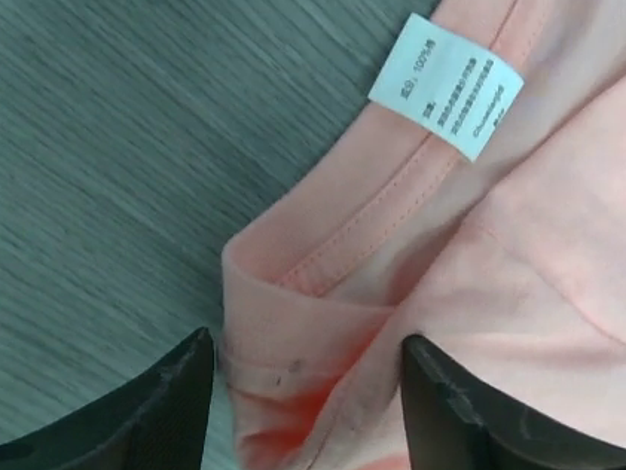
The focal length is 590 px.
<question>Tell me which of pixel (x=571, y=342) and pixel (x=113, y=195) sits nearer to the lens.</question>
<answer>pixel (x=113, y=195)</answer>
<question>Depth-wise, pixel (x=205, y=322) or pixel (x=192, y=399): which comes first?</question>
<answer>pixel (x=192, y=399)</answer>
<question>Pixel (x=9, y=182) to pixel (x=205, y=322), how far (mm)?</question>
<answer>58 mm</answer>
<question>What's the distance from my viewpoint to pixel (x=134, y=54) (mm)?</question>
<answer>139 mm</answer>
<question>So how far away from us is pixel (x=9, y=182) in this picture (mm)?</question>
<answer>137 mm</answer>
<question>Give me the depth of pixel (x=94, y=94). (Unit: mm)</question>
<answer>138 mm</answer>
